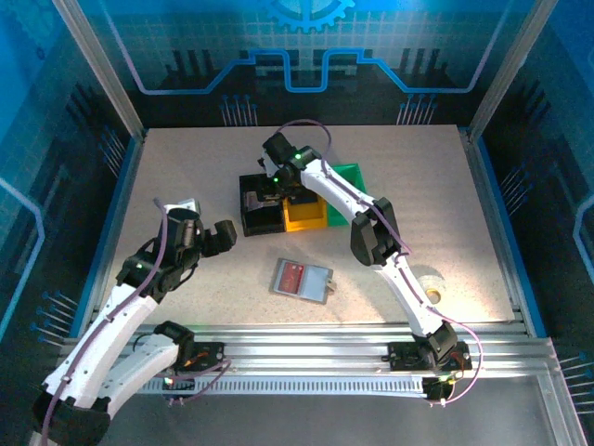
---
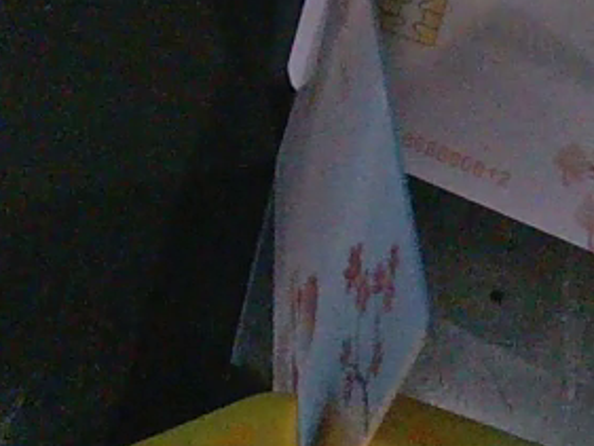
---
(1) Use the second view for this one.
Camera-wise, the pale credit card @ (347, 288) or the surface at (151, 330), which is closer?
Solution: The pale credit card @ (347, 288).
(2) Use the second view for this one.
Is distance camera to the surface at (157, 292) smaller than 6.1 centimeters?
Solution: No.
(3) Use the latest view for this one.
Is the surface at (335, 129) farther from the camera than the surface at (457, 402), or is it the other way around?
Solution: The surface at (457, 402).
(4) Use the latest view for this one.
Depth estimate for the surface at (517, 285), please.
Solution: About 14.2 centimeters.
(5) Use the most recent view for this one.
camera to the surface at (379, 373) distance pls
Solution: About 7.5 centimeters.
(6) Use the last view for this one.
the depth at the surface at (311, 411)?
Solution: About 9.4 centimeters.
